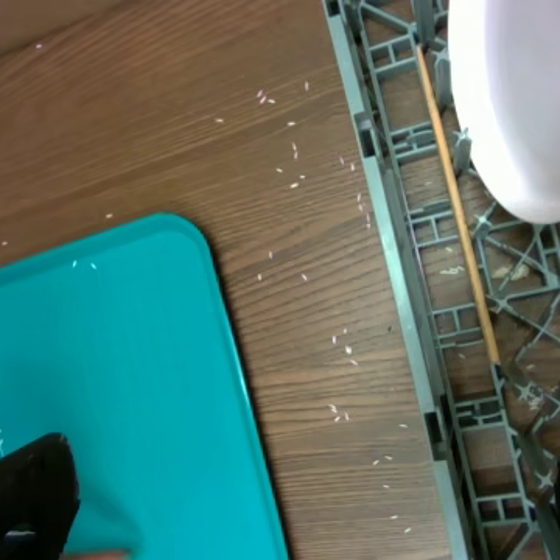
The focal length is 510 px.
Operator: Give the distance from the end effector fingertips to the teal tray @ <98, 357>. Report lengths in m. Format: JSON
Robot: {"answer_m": 0.439}
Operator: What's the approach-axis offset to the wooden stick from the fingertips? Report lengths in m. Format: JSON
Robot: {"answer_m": 0.337}
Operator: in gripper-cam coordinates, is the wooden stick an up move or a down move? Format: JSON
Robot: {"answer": "up"}
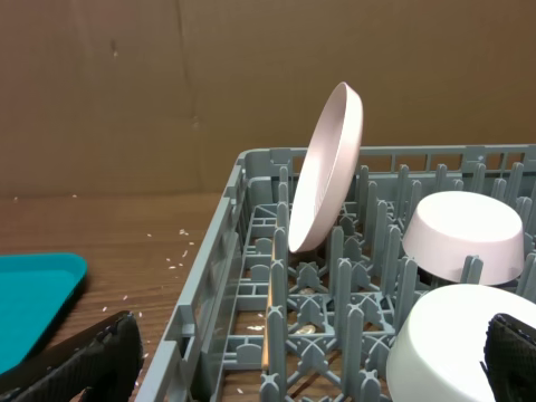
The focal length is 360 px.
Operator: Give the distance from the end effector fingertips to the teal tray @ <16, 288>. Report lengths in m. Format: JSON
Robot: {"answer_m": 0.442}
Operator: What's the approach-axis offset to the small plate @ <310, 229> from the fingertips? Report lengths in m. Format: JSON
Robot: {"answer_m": 0.209}
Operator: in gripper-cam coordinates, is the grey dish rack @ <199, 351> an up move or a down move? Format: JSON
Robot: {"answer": "down"}
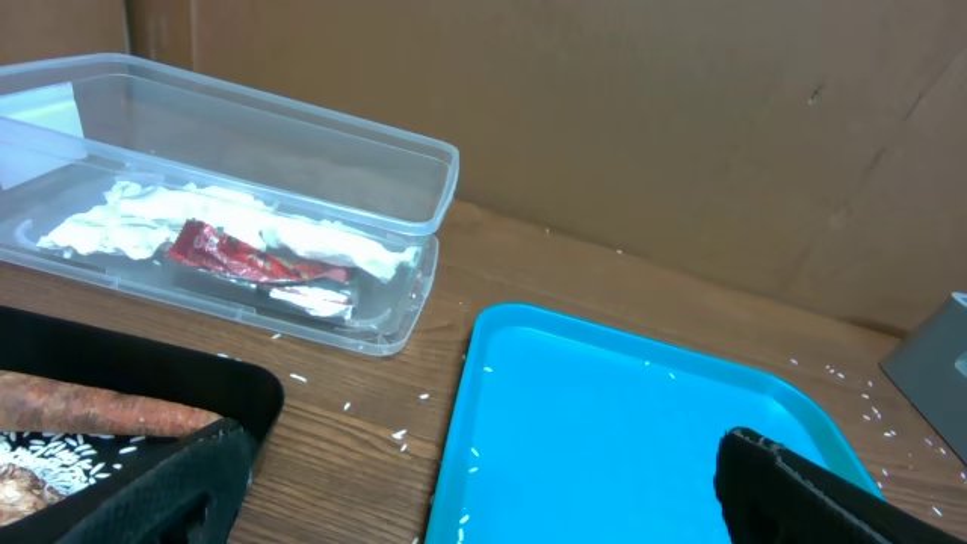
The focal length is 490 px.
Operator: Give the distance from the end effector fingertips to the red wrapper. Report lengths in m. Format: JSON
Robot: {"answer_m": 0.305}
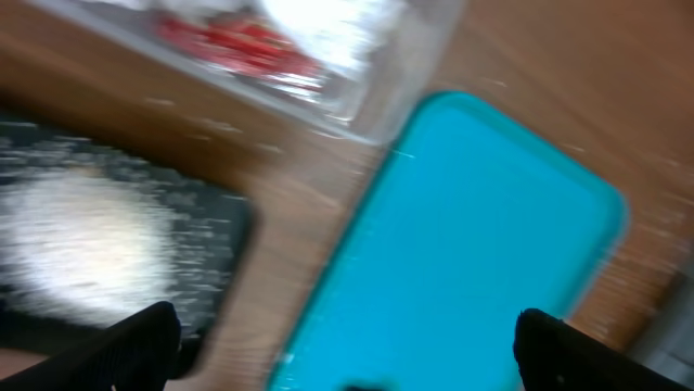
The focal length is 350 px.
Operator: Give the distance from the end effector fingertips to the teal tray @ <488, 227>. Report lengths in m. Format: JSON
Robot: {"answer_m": 0.338}
